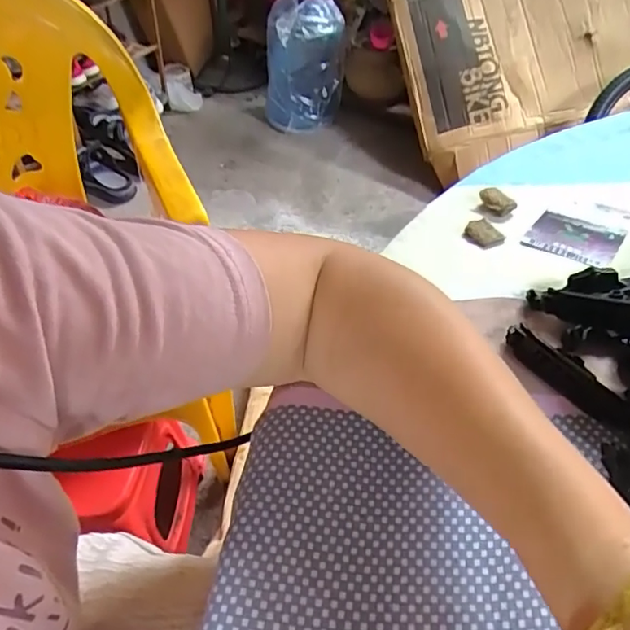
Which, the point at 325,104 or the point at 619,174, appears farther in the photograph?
the point at 325,104

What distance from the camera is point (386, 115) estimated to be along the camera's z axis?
8.121 ft

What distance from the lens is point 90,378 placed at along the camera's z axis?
22.5 cm

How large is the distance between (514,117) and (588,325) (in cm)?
170.2

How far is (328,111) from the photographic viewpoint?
7.938ft

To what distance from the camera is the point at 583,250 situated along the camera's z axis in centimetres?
40.3

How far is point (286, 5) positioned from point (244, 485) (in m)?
2.33

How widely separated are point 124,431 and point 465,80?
168.2 centimetres

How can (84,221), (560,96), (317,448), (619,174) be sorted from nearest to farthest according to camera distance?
(84,221), (317,448), (619,174), (560,96)

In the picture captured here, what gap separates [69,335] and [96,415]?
52 millimetres

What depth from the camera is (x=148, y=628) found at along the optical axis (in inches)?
11.61

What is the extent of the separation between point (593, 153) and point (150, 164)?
657 mm

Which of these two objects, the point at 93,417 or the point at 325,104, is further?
the point at 325,104

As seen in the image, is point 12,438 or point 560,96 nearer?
point 12,438

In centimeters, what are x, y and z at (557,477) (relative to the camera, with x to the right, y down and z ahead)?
(8.1, 5.4, 18.7)

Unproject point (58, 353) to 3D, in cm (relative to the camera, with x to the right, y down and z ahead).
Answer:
(-9.9, 1.5, 21.5)

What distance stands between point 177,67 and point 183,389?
2.65 meters

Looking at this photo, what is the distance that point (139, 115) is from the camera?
914 mm

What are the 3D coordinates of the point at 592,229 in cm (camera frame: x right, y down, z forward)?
(21.2, -6.6, 42.7)

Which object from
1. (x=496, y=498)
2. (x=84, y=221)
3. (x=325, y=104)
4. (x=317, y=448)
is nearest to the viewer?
(x=496, y=498)

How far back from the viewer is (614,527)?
171 millimetres

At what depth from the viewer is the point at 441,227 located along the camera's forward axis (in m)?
0.42

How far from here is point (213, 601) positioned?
247mm
